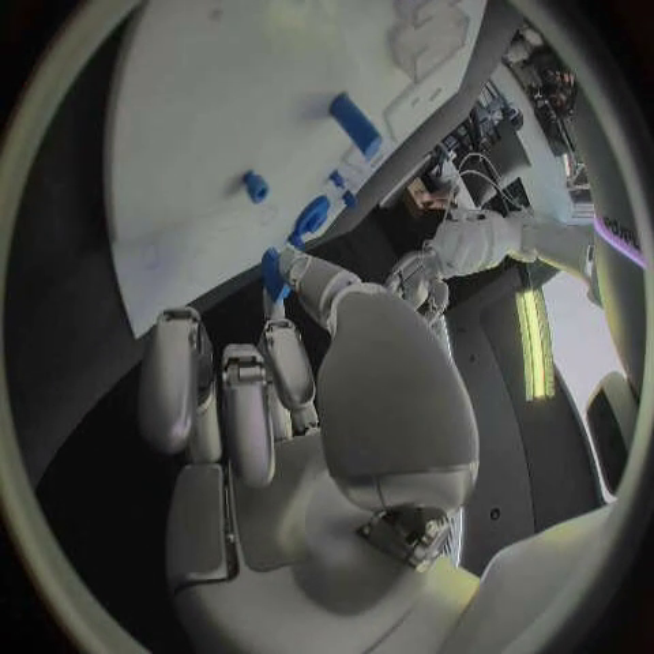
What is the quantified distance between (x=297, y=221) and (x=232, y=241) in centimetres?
10.6

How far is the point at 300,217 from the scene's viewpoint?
23.3 cm

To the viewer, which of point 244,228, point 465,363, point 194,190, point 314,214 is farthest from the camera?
point 465,363

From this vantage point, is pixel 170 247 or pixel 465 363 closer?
pixel 170 247

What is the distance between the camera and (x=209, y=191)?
0.301 ft

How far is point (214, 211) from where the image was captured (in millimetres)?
110

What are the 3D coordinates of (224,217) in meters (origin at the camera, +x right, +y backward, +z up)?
(-0.076, -0.124, 0.069)

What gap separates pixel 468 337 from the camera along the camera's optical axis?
1.894 m

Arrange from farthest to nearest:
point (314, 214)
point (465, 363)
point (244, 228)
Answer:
point (465, 363)
point (314, 214)
point (244, 228)

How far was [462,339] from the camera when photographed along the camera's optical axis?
1.957 meters

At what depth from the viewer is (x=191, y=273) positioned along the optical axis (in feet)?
0.458

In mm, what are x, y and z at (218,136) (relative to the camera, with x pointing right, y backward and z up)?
(-52, -67, 78)

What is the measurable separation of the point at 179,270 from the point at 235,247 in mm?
63

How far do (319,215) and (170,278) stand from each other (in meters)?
0.200

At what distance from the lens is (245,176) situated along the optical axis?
104mm

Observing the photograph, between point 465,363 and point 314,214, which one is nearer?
point 314,214

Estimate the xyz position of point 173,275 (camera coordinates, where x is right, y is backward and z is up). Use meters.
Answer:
(-0.120, -0.121, 0.033)

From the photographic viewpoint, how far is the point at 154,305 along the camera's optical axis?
121 millimetres

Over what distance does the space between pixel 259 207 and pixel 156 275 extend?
100mm

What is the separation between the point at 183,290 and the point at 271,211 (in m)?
0.108

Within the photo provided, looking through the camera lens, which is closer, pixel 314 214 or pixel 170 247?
pixel 170 247

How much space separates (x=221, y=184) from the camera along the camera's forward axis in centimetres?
9.6

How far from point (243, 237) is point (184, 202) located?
0.089 meters
